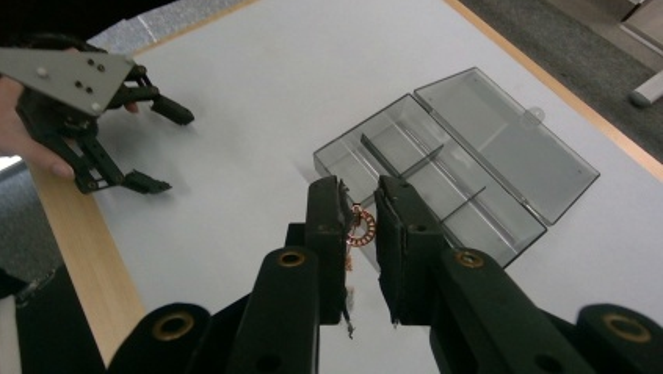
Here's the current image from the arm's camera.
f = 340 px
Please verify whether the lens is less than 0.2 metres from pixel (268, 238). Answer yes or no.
no
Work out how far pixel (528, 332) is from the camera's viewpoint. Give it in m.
0.052 metres
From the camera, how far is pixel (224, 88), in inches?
16.1 inches
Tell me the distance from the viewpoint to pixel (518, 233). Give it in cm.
33.8 centimetres
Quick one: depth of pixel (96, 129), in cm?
30.2 centimetres
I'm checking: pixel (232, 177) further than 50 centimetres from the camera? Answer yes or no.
no
